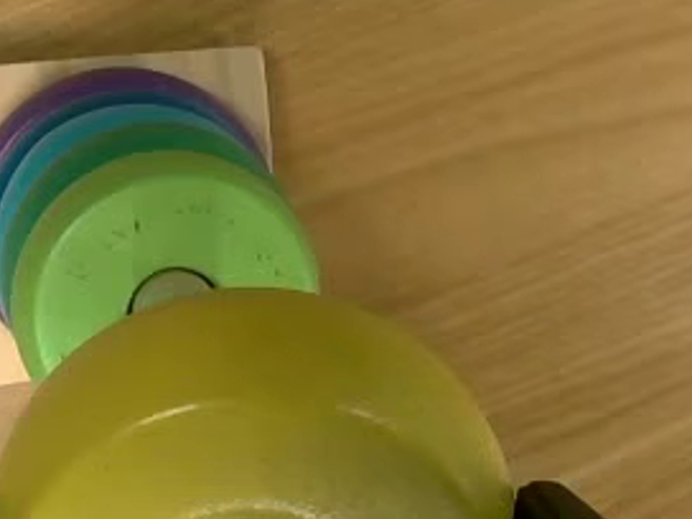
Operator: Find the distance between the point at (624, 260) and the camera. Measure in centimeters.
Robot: Maybe 33.3 cm.
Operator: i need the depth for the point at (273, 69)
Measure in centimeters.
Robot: Roughly 28.2 cm from the viewpoint.
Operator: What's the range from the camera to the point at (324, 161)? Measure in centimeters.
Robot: About 29.3 cm from the camera.
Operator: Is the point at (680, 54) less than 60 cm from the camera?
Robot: Yes.
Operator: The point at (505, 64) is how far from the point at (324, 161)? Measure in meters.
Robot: Around 0.063 m.
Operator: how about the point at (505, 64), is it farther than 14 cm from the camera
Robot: Yes.
